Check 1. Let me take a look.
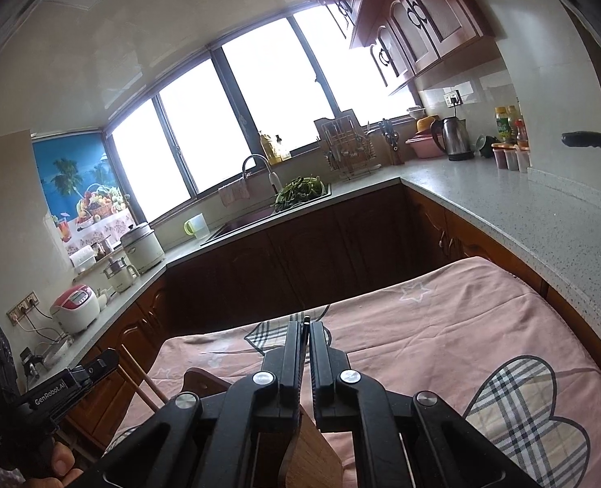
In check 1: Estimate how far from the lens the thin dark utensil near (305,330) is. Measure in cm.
It's roughly 11.3 cm from the lens.
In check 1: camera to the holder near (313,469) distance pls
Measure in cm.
Somewhere near 13.0 cm.
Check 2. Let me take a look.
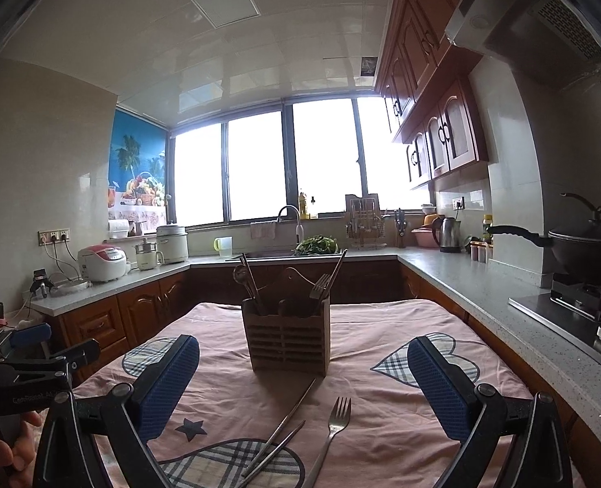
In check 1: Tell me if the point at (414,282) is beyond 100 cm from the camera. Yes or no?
no
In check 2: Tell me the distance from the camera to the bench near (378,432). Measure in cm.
The depth is 23.4 cm.
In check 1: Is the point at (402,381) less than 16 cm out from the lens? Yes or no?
no
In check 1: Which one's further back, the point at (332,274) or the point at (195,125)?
The point at (195,125).
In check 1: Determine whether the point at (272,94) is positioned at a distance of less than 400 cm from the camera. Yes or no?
yes
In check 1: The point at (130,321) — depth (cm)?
100.4 cm from the camera.
